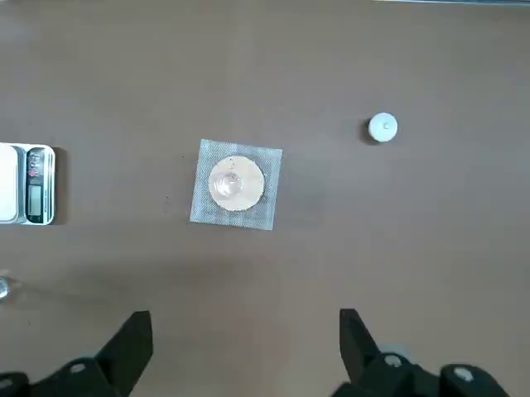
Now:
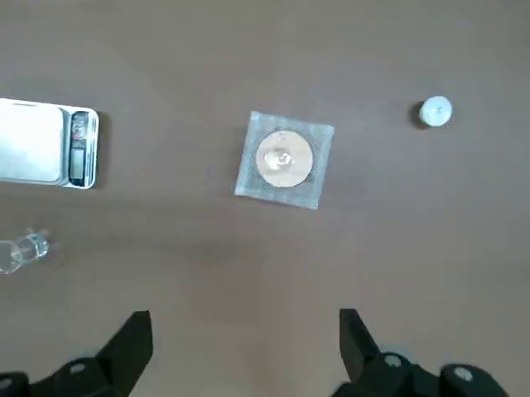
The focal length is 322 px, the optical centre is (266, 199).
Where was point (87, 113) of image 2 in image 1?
[43, 149]
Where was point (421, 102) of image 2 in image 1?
[368, 119]
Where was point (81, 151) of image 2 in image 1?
[38, 188]
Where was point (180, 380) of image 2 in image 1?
out of view
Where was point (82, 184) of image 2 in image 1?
[40, 221]
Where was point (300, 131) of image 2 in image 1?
[249, 155]
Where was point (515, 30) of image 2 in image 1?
[445, 50]
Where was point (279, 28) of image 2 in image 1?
[228, 58]
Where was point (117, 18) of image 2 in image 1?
[69, 56]
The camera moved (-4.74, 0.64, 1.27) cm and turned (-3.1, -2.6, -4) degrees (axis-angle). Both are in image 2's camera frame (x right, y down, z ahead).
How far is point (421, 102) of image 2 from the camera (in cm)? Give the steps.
Match in image 1: (368, 119)
Lens distortion: small
With the camera's turn undone = (368, 119) rotated by (3.1, 2.6, 4) degrees = (392, 107)
Disparity in x = 392 − 421 = -29 px
Pixels from centre = 392 − 266 = 126 px
Depth = (focal length × move right − pixels from centre × move ahead) / disparity = (322 × (-4.74) − 126 × 1.27) / (-29) = (-1526.28 − 160.02) / (-29) = -1686.3 / (-29) = 58.1 cm
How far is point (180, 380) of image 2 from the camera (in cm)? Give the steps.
Match in image 1: out of view, so can't triangulate
Depth by eye ≈ 65.0 cm
